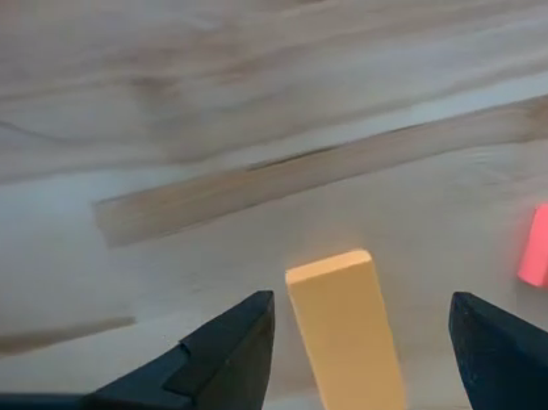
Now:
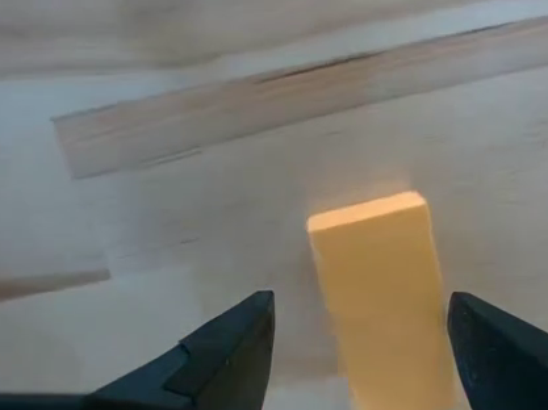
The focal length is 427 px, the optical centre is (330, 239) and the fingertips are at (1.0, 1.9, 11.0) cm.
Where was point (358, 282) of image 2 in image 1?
[326, 318]
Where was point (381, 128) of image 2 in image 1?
[339, 200]
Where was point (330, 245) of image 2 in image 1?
[303, 292]
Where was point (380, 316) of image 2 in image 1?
[343, 341]
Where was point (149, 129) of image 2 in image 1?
[167, 207]
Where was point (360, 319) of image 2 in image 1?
[329, 344]
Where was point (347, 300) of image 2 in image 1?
[318, 331]
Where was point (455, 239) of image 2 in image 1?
[395, 281]
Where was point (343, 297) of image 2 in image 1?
[315, 329]
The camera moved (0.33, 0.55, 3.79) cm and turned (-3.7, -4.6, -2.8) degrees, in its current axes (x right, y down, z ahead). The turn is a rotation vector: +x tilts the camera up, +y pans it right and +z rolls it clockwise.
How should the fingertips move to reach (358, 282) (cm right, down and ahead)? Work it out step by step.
In image 1: (326, 318)
Lens distortion: small
Corrected for the turn = (326, 318) rotated by (3.7, 4.6, 2.8) degrees = (357, 290)
Shift in y = 290 - 282 = 8 px, too small to triangulate
Depth ≈ 11.0 cm
Right of the camera = (x - centre x) * depth / focal length = (358 - 330) * 11.0 / 427 = 0.7 cm
Down from the camera = (y - centre y) * depth / focal length = (282 - 239) * 11.0 / 427 = 1.1 cm
Offset = (right, down, depth) - fingertips = (0.7, 1.1, 11.0) - (1.0, 1.9, 11.0) = (-0.3, -0.8, 0.0) cm
Would closing now pinch that exact spot? yes
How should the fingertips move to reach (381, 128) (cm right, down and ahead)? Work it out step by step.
In image 1: (339, 200)
Lens distortion: small
Corrected for the turn = (339, 200) rotated by (3.7, 4.6, 2.8) degrees = (376, 173)
Shift in y = 173 - 128 = 45 px
Pixels from centre = 173 - 239 = -66 px
Depth = (focal length * move down - pixels from centre * move ahead) / shift = (427 * 0.55 - (-66) * 3.79) / 45 = (234.85 - (-250.14)) / 45 = 484.99 / 45 = 10.8 cm
Right of the camera = (x - centre x) * depth / focal length = (381 - 330) * 10.8 / 427 = 1.3 cm
Down from the camera = (y - centre y) * depth / focal length = (128 - 239) * 10.8 / 427 = -2.8 cm
Offset = (right, down, depth) - fingertips = (1.3, -2.8, 10.8) - (1.0, 1.9, 11.0) = (0.3, -4.7, -0.2) cm
Would closing now pinch that exact spot? no
